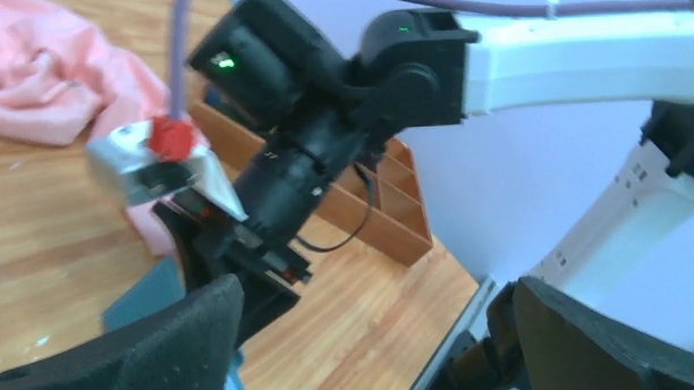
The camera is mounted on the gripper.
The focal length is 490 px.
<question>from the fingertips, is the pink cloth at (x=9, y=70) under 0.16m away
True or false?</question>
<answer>false</answer>
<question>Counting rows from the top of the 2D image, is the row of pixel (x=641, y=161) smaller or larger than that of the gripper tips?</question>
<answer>smaller</answer>
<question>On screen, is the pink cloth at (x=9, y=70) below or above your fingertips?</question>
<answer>above</answer>
